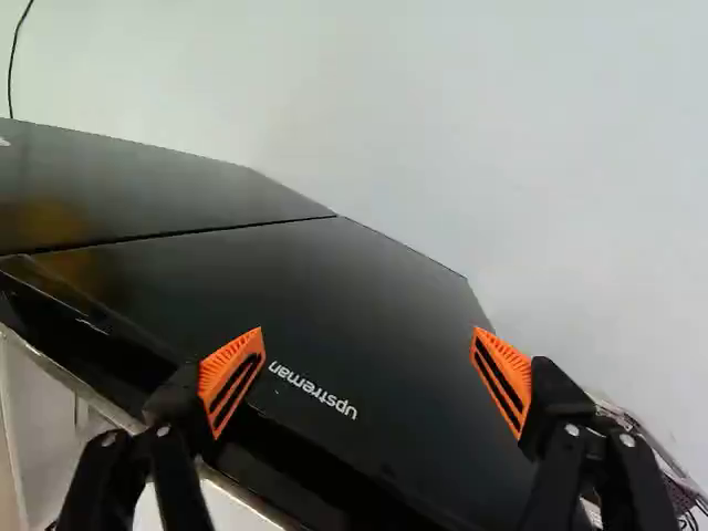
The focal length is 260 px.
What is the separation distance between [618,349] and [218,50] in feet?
5.293

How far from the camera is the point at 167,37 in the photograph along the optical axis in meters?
0.886

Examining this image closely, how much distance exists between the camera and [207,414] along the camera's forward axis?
0.118 meters

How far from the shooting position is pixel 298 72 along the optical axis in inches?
32.44

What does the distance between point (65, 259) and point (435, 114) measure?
0.858 m

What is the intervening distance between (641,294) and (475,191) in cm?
57.4

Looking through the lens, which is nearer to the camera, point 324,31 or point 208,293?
point 208,293

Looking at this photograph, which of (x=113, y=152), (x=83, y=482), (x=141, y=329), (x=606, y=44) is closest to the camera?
(x=83, y=482)

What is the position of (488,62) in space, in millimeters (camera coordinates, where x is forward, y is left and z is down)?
(713, -336, -588)

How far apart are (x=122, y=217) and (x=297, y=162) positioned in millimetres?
702

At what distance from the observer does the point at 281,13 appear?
79.1 cm

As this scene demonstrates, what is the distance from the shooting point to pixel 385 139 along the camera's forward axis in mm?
818

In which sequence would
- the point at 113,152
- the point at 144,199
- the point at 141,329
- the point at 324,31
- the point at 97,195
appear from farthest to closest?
the point at 324,31, the point at 113,152, the point at 144,199, the point at 97,195, the point at 141,329

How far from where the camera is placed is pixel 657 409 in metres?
0.821

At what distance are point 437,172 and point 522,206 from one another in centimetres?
27.1

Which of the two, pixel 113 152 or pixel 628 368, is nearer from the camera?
pixel 113 152

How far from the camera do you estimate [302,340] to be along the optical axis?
24.2 centimetres

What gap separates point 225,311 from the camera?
0.227m

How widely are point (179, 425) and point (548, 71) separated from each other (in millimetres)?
1013

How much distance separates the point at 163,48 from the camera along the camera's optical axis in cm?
89.9

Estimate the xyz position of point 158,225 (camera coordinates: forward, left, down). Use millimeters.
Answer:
(298, 236, -59)

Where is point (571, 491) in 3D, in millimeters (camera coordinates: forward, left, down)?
(83, -67, 70)

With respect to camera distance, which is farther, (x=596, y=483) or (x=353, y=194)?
(x=353, y=194)
